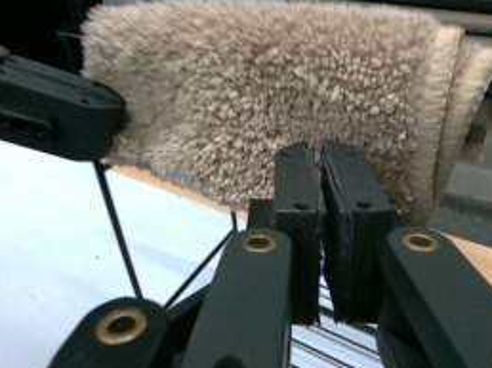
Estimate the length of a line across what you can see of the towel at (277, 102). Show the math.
Actual span ≈ 12.9 cm
Edges: (111, 86), (469, 122)
Span in pixels = √((469 - 111)² + (122 - 86)²) = 360 px
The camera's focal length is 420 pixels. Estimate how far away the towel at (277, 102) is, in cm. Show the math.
Distance = focal length × actual span / span in pixels = 420 × 12.9 / 360 = 15.1 cm
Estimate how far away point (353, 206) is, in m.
0.076
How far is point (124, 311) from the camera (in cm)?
5.6
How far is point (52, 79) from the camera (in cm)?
14.6
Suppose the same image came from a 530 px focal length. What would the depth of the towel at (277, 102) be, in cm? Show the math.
Distance = focal length × actual span / span in pixels = 530 × 12.9 / 360 = 19.0 cm
